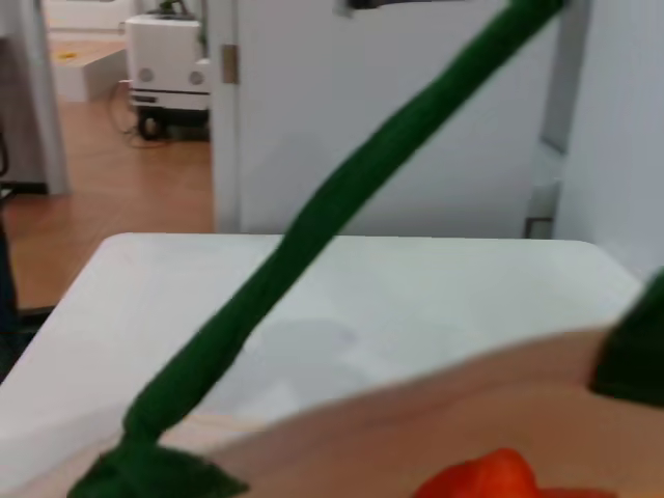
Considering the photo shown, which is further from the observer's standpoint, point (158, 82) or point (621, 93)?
point (158, 82)

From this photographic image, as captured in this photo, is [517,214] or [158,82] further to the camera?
[158,82]

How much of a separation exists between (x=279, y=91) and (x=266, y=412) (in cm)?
38.2

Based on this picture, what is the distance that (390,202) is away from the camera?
74.1 centimetres

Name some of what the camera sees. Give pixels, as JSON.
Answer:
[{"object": "orange", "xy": [488, 480]}, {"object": "handle", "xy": [342, 208]}]

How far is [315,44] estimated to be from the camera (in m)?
0.669

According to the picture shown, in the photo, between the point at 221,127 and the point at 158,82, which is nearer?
the point at 221,127

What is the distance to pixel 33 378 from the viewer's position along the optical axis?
454 mm

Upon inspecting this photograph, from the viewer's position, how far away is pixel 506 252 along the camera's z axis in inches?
27.39

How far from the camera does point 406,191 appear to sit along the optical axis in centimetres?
73.7

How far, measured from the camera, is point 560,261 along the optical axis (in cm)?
67.8

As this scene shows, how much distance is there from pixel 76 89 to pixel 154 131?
0.342 m

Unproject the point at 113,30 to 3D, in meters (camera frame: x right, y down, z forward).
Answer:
(-0.911, -0.889, 2.564)

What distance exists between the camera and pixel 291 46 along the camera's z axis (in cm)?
66.8

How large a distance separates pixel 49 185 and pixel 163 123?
739 mm

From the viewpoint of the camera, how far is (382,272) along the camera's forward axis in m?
0.638

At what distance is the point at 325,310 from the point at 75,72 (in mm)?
2203

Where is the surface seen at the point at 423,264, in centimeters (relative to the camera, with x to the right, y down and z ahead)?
(8.9, 1.4, 66.0)
